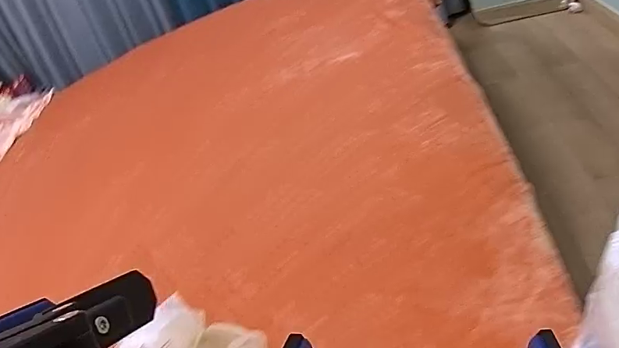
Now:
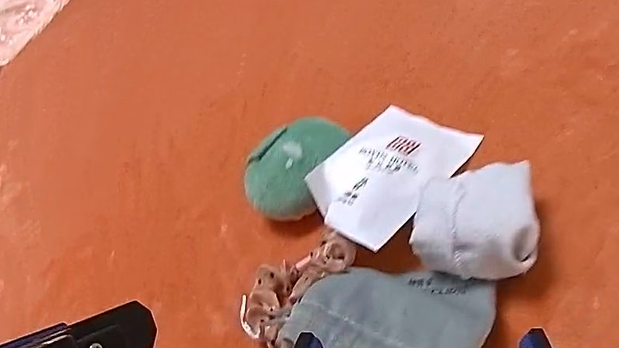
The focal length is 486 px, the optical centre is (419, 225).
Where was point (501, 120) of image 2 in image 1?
[278, 315]
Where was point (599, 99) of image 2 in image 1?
[346, 286]
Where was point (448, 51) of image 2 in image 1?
[250, 257]
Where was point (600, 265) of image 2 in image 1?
out of view
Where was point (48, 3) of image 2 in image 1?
out of view
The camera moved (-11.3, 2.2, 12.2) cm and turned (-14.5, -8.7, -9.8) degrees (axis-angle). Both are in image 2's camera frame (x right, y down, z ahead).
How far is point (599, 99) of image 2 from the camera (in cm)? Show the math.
In image 1: (346, 286)
Lens distortion: too large to triangulate
Depth ≈ 28.5 cm
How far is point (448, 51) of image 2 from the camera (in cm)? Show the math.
In image 1: (250, 257)
Lens distortion: too large to triangulate
Depth ≈ 35.3 cm
